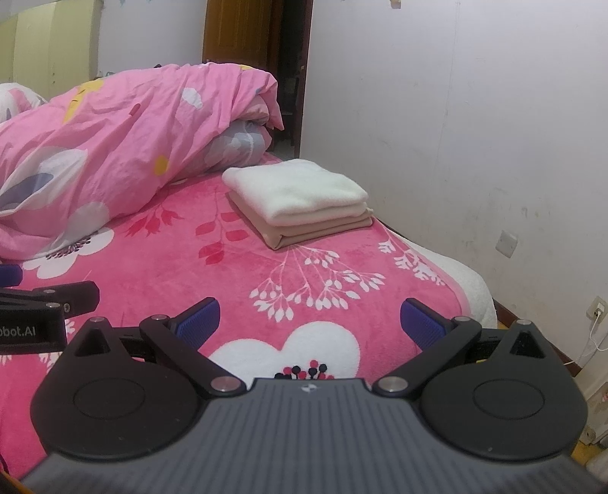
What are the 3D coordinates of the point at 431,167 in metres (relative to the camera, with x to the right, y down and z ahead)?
(0.594, -0.335, 1.266)

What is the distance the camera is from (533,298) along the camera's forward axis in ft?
3.020

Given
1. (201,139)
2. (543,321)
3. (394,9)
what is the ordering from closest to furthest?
1. (201,139)
2. (543,321)
3. (394,9)

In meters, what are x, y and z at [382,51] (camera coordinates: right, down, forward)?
(0.406, -1.026, 1.299)

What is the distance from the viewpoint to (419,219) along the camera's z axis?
4.603ft

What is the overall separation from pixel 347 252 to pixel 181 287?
0.299 m

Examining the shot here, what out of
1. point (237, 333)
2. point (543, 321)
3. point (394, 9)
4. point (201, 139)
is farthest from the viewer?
point (394, 9)

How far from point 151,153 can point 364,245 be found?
544 millimetres

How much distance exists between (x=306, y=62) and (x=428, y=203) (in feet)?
4.745

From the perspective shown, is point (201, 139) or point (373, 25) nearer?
point (201, 139)

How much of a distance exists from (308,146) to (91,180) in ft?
5.997

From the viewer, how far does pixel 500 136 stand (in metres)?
0.922

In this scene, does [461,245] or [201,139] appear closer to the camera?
[201,139]

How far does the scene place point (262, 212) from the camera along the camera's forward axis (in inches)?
19.69

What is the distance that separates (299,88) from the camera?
6.761 ft

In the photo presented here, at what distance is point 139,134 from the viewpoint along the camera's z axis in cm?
58.6

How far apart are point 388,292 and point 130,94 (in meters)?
0.807

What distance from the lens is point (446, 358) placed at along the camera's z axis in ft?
0.200

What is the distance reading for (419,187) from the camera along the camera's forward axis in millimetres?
1358

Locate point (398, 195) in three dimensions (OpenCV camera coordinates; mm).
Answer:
(491, -221, 1491)

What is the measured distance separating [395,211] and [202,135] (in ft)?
3.721

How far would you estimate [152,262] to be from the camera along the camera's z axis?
0.463 metres

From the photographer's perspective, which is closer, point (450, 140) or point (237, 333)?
point (237, 333)
